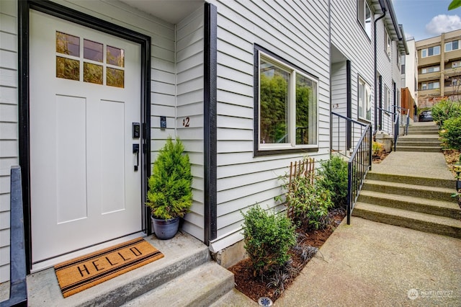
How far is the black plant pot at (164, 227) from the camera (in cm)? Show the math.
Edges: (151, 221), (179, 221)
Real span: about 29.5 cm
Span in the image = 179 - 151 = 28 px
Focal length: about 230 px
Distance from the camera = focal length * real span / span in the image = 230 * 29.5 / 28 = 242.3 cm
